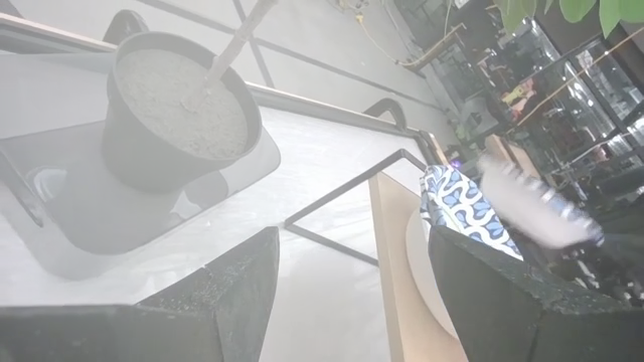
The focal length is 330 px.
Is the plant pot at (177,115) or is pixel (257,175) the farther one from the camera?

pixel (257,175)

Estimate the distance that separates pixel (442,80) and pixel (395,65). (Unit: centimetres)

about 58 cm

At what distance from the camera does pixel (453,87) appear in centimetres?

about 373 cm

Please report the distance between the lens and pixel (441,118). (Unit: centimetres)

about 382 cm

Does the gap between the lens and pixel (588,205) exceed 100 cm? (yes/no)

yes

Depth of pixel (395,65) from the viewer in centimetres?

about 375 cm

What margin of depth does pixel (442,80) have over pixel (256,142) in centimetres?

about 354 cm

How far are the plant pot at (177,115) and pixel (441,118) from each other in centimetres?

about 393 cm

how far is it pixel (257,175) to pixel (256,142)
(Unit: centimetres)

about 6 cm

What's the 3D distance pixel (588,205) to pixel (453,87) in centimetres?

about 188 cm

